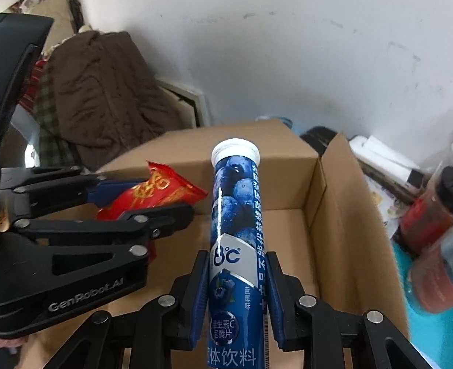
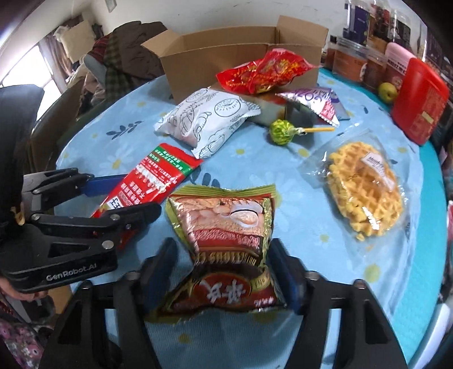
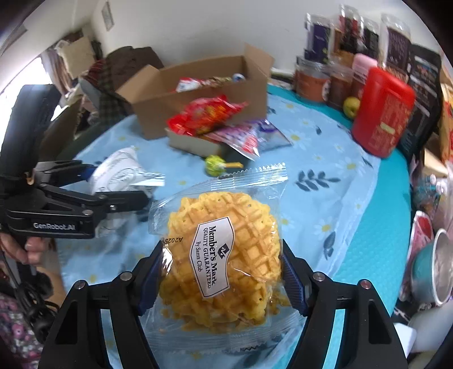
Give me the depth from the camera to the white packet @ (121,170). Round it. Approx. 0.14 m
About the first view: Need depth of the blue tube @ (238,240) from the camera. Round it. Approx. 0.10 m
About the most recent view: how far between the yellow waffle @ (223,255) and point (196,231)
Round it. Approx. 0.02 m
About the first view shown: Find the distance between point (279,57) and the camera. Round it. Approx. 0.40 m
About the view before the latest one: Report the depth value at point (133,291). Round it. Approx. 0.06 m
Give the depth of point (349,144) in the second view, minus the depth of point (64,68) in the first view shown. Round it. -0.32 m
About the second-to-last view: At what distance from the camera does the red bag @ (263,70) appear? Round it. Approx. 0.13 m
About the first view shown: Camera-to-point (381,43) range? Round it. Approx. 0.22 m
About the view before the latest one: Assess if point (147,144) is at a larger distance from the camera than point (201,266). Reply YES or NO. YES
